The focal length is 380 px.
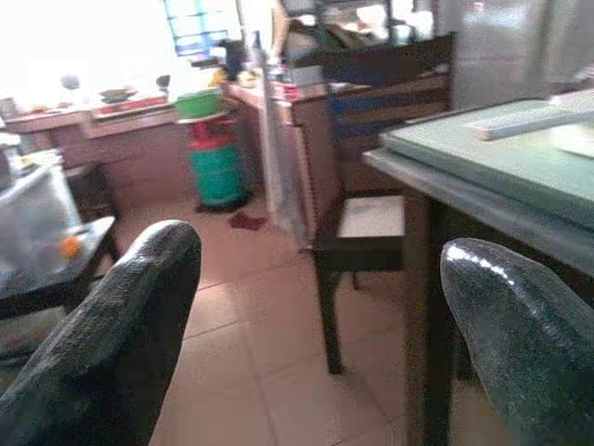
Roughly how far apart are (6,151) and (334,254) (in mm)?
846

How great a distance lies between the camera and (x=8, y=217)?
85.3 cm

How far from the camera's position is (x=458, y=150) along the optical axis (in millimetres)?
412

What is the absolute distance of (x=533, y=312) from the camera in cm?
6.8

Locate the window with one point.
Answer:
[200, 24]

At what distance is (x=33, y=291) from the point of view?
2.988ft

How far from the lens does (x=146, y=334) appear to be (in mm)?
67

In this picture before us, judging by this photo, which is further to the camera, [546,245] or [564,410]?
[546,245]

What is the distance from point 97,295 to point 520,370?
78 mm

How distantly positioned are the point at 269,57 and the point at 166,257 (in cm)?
130.1

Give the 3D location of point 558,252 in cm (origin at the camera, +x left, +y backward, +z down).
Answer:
(-19.6, -28.7, 2.3)

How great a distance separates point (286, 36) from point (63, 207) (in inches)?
33.54

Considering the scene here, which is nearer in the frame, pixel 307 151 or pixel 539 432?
pixel 539 432

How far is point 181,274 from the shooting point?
3.36 inches

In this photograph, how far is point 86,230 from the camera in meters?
1.179

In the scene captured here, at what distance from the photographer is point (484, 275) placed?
0.275 ft

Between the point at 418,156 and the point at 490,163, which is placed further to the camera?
the point at 418,156

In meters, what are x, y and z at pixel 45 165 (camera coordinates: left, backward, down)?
(0.726, -1.069, -0.158)
